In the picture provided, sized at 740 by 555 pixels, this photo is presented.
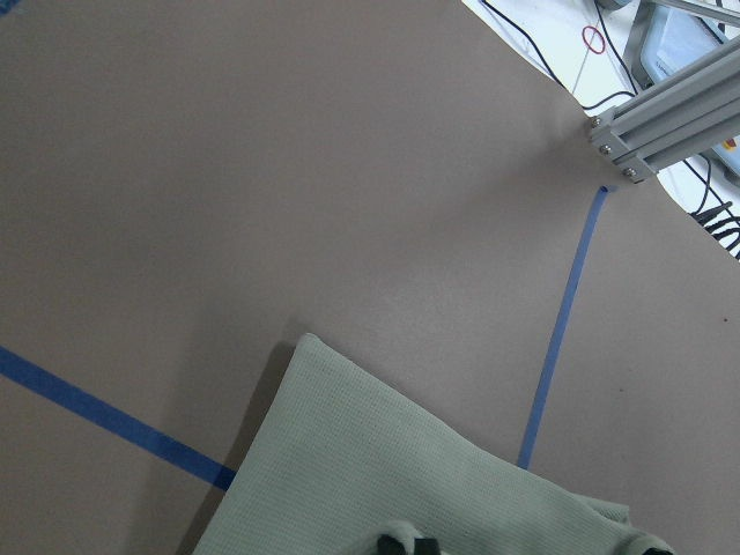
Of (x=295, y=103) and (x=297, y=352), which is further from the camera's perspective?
(x=295, y=103)

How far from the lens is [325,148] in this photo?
0.346 meters

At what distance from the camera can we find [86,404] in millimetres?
249

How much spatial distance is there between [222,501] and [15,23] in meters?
0.267

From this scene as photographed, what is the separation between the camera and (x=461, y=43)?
433mm

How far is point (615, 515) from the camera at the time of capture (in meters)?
0.383

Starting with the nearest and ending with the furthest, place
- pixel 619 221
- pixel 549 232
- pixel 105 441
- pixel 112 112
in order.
pixel 105 441 → pixel 112 112 → pixel 549 232 → pixel 619 221

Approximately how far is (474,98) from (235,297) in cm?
25.4

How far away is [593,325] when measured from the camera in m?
0.425

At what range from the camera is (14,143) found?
26.2 cm

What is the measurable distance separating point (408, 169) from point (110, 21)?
20.0 centimetres

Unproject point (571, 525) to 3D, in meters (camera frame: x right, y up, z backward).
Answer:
(0.136, -0.166, -0.363)

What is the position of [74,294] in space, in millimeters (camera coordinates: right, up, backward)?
(-142, -7, -258)

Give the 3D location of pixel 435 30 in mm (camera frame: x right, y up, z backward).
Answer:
(51, 196, -422)

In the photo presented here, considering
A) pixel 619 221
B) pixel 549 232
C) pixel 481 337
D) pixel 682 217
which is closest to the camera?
pixel 481 337

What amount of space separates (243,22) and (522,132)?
0.232m

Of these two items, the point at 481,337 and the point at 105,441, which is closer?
the point at 105,441

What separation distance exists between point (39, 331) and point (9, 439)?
0.049 metres

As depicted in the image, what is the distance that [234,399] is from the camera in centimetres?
28.1

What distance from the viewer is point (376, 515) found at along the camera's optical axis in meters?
0.301

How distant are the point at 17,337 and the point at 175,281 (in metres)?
0.074

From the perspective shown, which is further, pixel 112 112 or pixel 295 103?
pixel 295 103

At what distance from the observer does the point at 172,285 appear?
28.1 centimetres
